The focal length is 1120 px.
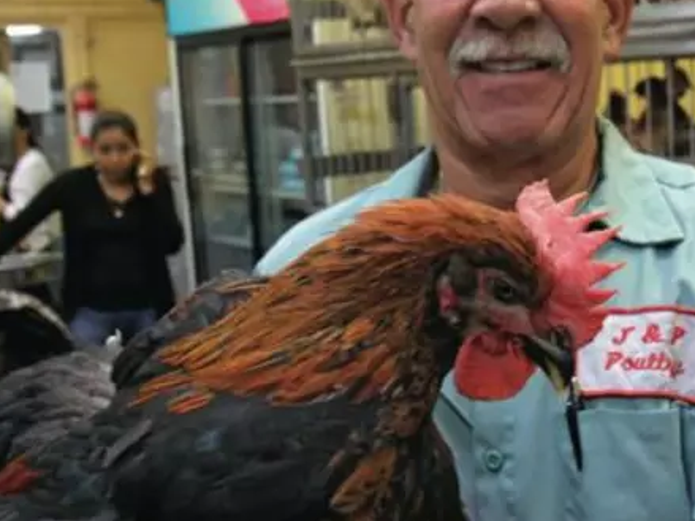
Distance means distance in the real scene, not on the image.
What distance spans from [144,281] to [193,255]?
2763mm

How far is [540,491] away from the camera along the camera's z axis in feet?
3.92

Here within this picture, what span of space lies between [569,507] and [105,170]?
3.66 metres

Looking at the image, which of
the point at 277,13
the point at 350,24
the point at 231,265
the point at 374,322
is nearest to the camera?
the point at 374,322

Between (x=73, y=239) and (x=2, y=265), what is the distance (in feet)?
5.53

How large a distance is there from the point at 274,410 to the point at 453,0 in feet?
1.91

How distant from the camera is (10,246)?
4399mm

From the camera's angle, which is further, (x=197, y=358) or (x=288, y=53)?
(x=288, y=53)

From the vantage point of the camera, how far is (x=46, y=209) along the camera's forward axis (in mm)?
4488

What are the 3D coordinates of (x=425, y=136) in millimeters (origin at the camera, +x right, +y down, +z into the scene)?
(269, -429, 3889)

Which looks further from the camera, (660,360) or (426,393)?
(660,360)

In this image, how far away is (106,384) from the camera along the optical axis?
4.34 feet

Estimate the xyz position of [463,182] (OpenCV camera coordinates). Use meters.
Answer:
(0.14, -0.09, 1.34)

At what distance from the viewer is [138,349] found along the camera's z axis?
1.16m

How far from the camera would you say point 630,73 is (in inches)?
128

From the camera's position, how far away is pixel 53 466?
3.75 feet

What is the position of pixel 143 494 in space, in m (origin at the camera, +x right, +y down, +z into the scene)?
(-0.16, 0.19, 0.89)

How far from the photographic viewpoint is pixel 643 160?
133 cm

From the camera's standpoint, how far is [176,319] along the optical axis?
3.84ft

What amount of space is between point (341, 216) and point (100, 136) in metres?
3.23

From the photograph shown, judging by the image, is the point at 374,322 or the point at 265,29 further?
the point at 265,29

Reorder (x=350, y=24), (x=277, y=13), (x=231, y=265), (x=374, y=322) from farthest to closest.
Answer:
1. (x=231, y=265)
2. (x=277, y=13)
3. (x=350, y=24)
4. (x=374, y=322)

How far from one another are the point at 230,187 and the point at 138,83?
5.02 feet
